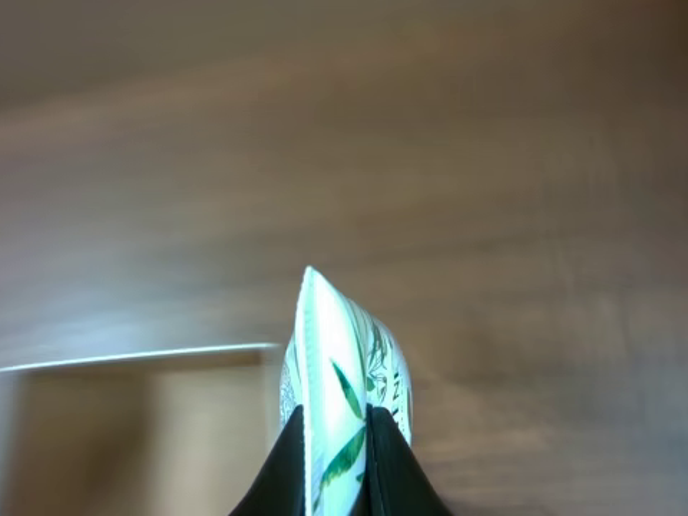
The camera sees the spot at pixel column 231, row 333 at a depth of 16 in.
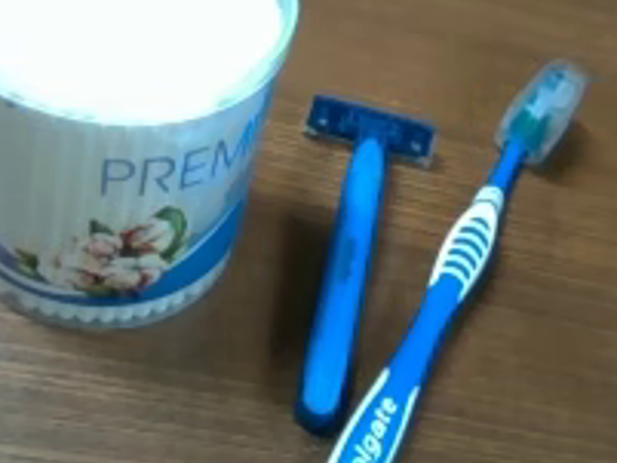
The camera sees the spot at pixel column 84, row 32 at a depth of 8 in.
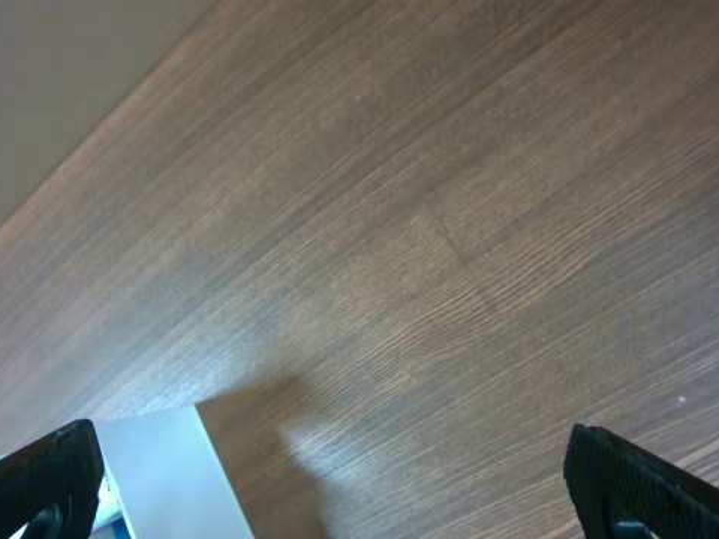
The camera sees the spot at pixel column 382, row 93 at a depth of 15 in.
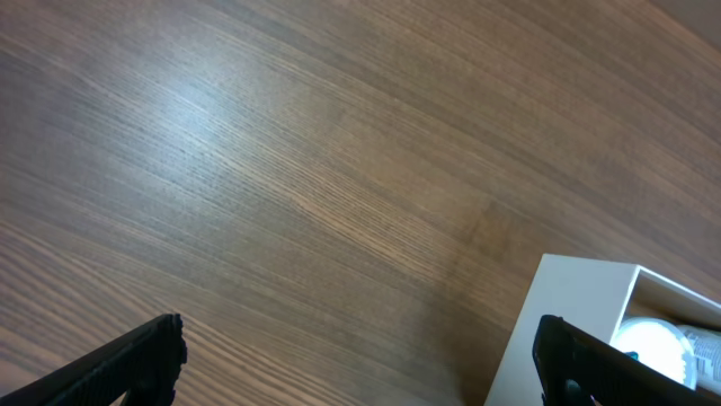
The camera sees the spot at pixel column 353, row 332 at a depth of 13 in.
